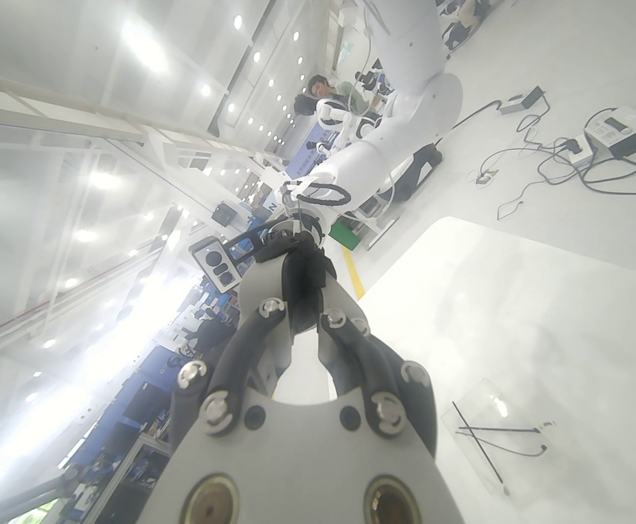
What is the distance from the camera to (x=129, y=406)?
2.538m

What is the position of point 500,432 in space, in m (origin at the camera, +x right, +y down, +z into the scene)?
(0.266, 0.236, 0.304)

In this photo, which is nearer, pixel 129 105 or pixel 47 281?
pixel 129 105

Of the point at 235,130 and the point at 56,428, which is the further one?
the point at 235,130

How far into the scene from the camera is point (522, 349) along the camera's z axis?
0.336 metres

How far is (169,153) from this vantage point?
7.599 metres

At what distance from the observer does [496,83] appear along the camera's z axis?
232.3 cm

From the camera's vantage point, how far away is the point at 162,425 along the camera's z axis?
8.694 ft

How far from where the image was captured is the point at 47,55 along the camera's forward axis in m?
4.672

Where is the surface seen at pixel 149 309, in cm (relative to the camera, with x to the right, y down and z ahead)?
(-623.1, 194.8, 881.9)

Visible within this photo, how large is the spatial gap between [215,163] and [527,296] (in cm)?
1194.2

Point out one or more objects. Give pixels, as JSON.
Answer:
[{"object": "clear sheet", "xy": [479, 397]}]

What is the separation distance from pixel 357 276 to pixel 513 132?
1705mm

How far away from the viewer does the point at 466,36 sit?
14.385 ft

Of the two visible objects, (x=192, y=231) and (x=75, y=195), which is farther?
(x=192, y=231)

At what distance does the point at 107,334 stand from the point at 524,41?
1265.7cm

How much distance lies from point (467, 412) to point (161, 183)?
923.0 centimetres

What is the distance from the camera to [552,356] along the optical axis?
0.997 ft
